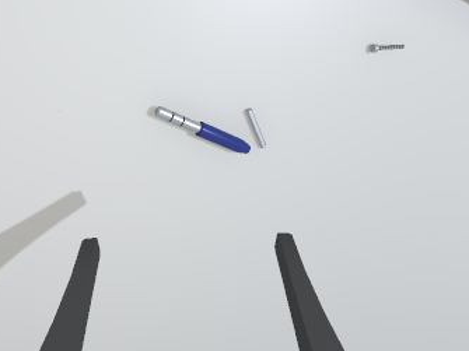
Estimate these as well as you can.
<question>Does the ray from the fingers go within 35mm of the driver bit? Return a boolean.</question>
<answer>False</answer>
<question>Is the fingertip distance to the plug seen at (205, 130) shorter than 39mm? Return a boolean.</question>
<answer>False</answer>
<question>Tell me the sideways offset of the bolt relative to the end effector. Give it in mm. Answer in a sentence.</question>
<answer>The lateral shift required before the jaws line up with the bolt is 131mm to the right.</answer>
